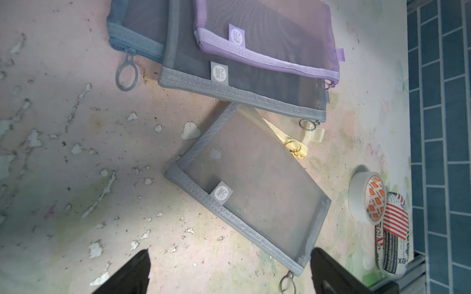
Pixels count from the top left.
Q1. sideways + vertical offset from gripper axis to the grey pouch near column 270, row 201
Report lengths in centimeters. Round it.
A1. 5 right / 6 down

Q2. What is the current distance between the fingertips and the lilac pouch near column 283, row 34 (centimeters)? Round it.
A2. 25

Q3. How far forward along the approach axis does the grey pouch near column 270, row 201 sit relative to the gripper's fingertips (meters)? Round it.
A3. 0.11

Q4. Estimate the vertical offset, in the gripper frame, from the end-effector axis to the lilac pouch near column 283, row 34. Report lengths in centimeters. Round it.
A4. 13 up

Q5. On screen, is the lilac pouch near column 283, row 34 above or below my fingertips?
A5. above

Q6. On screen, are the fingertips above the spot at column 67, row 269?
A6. yes

